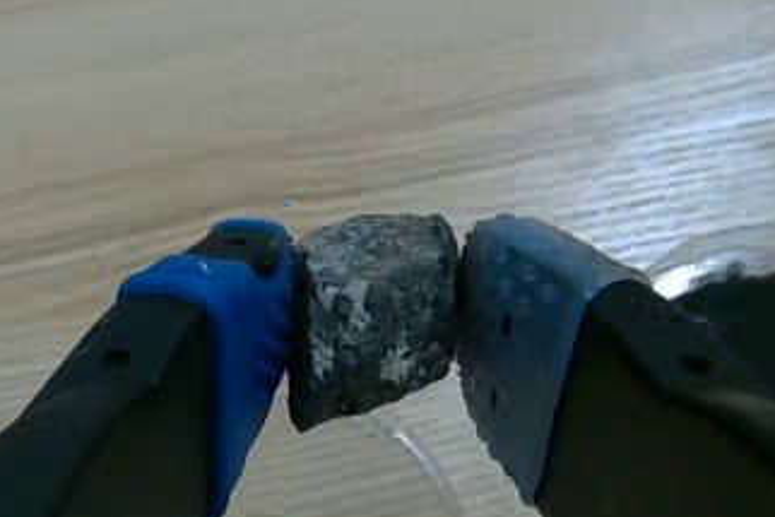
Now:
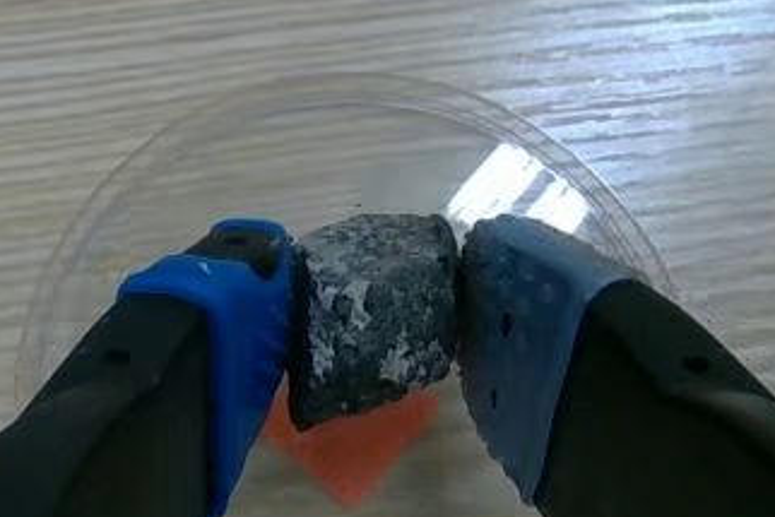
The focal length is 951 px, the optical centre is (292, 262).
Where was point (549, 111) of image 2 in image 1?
hidden
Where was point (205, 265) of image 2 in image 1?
on the gripper
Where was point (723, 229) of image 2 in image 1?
hidden
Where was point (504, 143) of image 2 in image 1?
hidden
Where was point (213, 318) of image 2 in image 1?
on the gripper
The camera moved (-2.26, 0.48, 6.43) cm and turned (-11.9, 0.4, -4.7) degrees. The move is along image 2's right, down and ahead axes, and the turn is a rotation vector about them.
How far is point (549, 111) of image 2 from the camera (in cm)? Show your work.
In image 1: hidden, so can't triangulate
Estimated depth: about 14.5 cm
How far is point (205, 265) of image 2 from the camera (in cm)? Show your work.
In image 1: it moves with the camera, so can't triangulate
Estimated depth: about 12.2 cm
